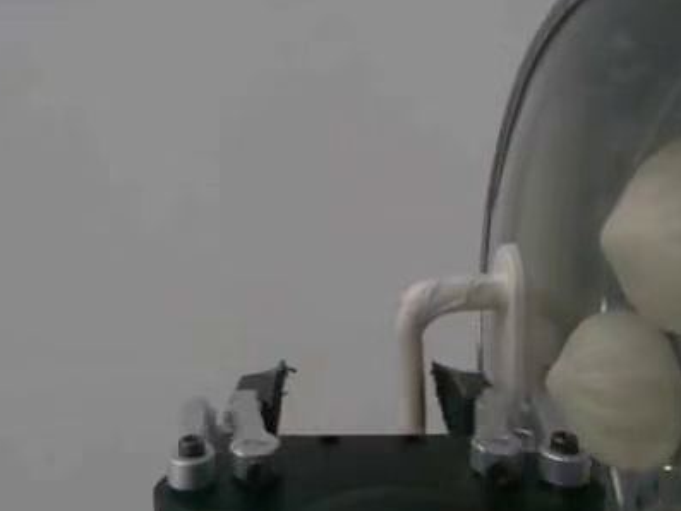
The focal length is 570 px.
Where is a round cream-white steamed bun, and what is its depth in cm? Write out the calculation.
Position in the image: (613, 379)
Edge pixels: (583, 321), (663, 463)
Apparent size = √((663 − 583)² + (463 − 321)²) = 163 px
Physical size ≈ 7.1 cm
Depth = focal length × physical size / apparent size = 570 × 7.1 / 163 = 24.8 cm
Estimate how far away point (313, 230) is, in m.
0.560
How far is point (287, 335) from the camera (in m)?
0.552
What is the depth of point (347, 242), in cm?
55.9
